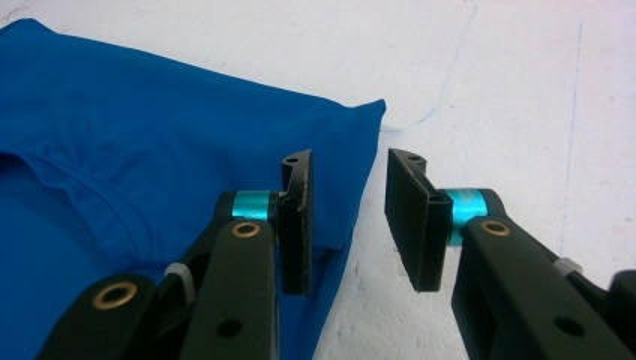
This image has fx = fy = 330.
which one is more distant the point at column 45, row 251 or the point at column 117, row 77 Answer: The point at column 117, row 77.
closest to cam between the point at column 456, row 44 and the point at column 404, row 273? Answer: The point at column 404, row 273.
The point at column 192, row 206 — depth? Answer: 16.4 centimetres.
Say which is more distant from the camera: the point at column 332, row 114 or the point at column 332, row 90. Answer: The point at column 332, row 90.
Based on this photo, what's the distance between the point at column 45, row 251 and the point at column 456, row 44? Answer: 27.3 centimetres.
Estimate, in the real 3D scene, the distance from the point at column 192, row 206 to the point at column 404, row 273. Answer: 10.6 centimetres.
